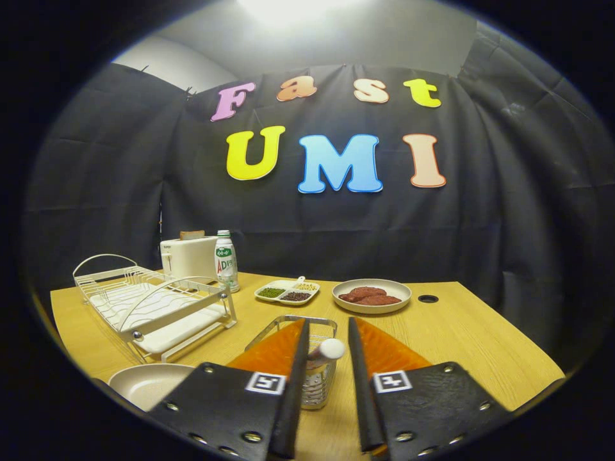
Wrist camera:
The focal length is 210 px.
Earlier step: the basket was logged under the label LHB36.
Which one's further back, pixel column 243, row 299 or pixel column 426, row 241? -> Pixel column 426, row 241 is further.
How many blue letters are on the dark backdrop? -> One
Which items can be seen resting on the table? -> A white dish rack, a white appliance, a bottle, a sectioned dish of small items, a plate of reddish-brown patties, a wire basket and a pale bowl.
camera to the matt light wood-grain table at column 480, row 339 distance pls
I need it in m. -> Roughly 0.207 m.
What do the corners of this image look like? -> The corners are black because the wide-angle lens gives a rounded view.
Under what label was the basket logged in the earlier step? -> LHB36
